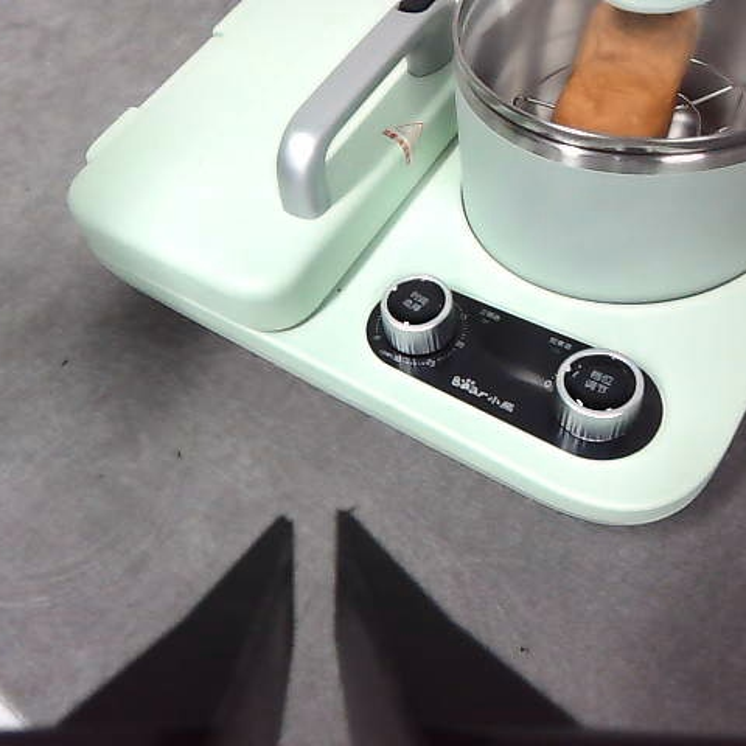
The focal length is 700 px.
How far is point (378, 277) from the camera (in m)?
0.352
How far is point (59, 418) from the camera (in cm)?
42.1
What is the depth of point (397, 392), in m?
0.317
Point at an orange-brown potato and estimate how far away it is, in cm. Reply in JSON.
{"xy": [623, 70], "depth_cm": 28.4}
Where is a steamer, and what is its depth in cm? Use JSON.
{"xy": [608, 218], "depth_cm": 27.6}
